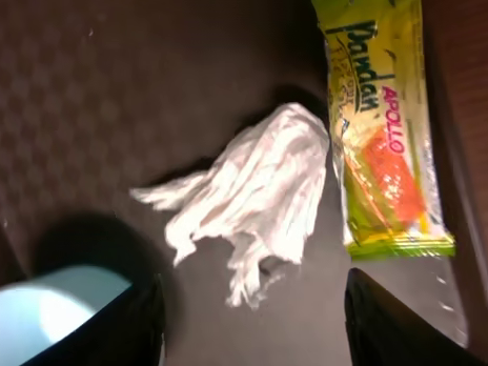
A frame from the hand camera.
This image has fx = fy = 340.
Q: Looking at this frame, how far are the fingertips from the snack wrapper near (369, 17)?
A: 13.0 centimetres.
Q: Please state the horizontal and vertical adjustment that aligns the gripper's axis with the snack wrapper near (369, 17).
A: 5.3 centimetres to the right, 7.2 centimetres up.
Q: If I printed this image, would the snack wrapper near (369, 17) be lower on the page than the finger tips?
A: No.
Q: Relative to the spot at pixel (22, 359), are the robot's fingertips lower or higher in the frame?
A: Higher.
